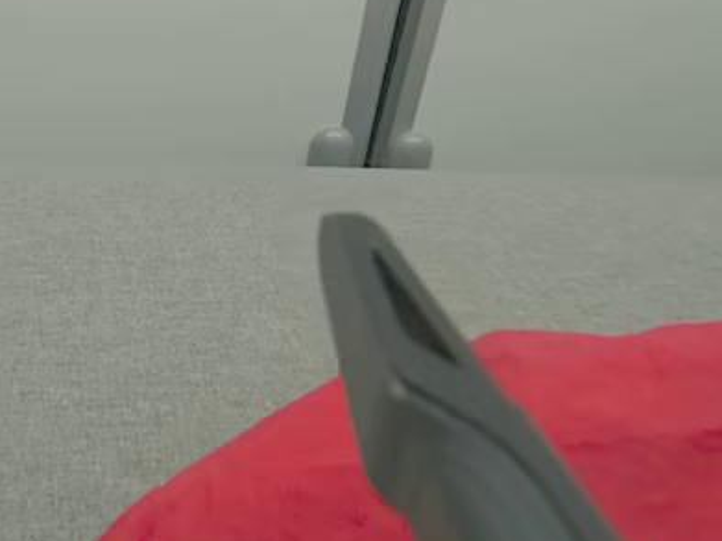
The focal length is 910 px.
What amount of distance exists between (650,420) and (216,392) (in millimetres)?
134

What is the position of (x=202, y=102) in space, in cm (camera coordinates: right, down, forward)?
(-13.7, -14.8, 78.1)

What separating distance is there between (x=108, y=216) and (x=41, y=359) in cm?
11.2

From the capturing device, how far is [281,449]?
0.236m

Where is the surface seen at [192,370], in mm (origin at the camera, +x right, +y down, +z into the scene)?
(-59, 35, 319)

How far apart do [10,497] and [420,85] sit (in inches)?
25.20

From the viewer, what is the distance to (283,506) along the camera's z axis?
0.224 meters

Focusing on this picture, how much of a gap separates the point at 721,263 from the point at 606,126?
18.31 inches

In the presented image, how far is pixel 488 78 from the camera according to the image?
2.773 feet

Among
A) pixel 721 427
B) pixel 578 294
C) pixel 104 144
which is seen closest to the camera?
pixel 721 427

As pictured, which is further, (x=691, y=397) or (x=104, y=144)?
(x=104, y=144)

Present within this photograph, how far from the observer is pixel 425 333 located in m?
0.090

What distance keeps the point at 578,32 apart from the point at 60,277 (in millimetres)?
616

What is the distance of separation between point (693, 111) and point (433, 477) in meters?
0.907

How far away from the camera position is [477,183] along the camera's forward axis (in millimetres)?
513

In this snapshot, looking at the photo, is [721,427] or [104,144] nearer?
[721,427]

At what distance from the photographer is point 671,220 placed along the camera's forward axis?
1.646 ft

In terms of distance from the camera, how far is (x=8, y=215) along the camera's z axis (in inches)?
15.37

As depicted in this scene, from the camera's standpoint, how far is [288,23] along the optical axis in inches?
29.97

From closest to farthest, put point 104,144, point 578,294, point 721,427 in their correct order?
point 721,427
point 578,294
point 104,144

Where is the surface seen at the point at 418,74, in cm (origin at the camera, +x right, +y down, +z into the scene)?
(5.0, -17.6, 82.6)

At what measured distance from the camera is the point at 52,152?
0.770 meters

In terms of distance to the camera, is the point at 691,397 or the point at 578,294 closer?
the point at 691,397
